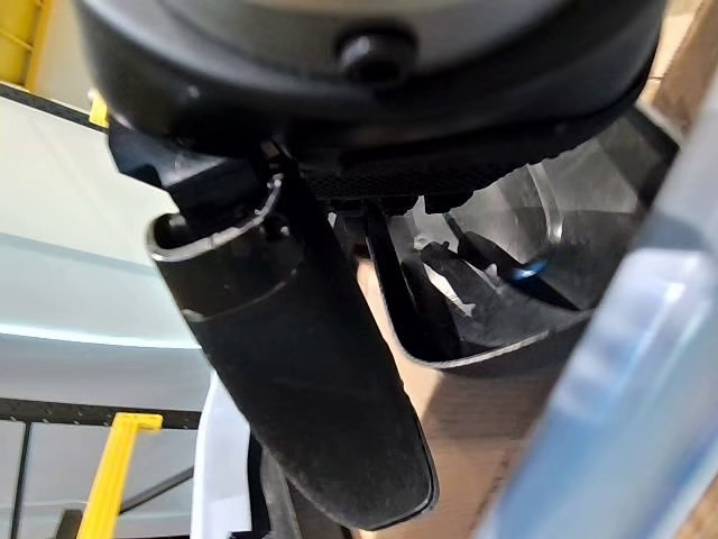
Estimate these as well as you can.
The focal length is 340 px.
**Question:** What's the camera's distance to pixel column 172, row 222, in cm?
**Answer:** Around 5.9 cm

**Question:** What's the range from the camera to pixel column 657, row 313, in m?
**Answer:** Around 0.076 m

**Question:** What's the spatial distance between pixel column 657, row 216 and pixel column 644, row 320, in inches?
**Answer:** Around 1.0 in

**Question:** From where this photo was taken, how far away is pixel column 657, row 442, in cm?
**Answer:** Around 7.9 cm

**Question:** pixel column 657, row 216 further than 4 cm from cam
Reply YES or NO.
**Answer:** YES

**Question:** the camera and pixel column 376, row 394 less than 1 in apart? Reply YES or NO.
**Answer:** NO

